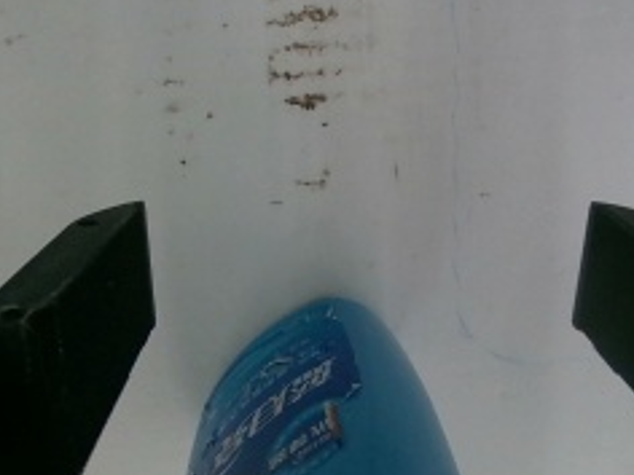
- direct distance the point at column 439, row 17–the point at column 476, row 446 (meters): 0.187
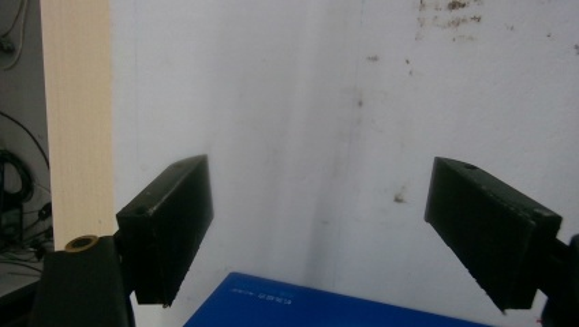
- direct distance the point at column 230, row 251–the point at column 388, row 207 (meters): 0.136
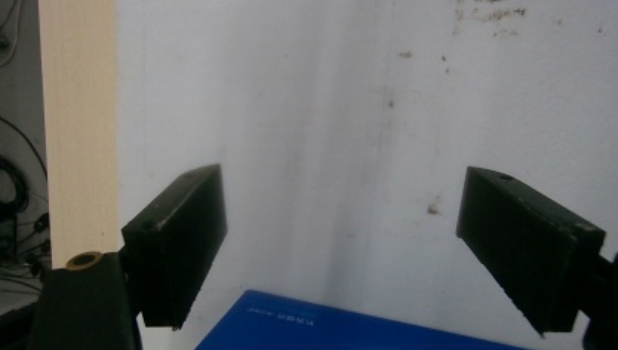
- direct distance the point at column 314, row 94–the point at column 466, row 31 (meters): 0.101
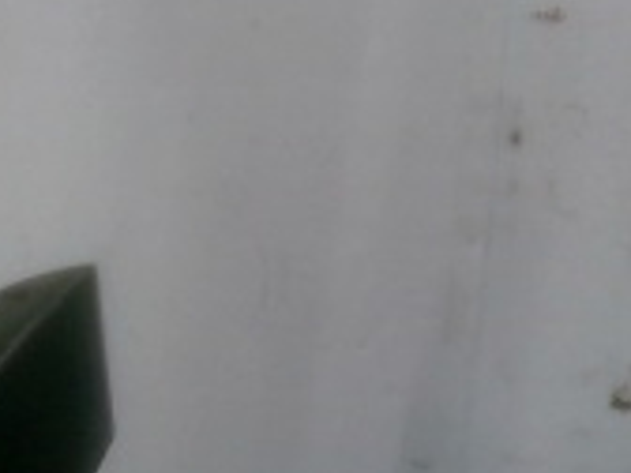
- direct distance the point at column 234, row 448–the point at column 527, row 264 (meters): 0.101
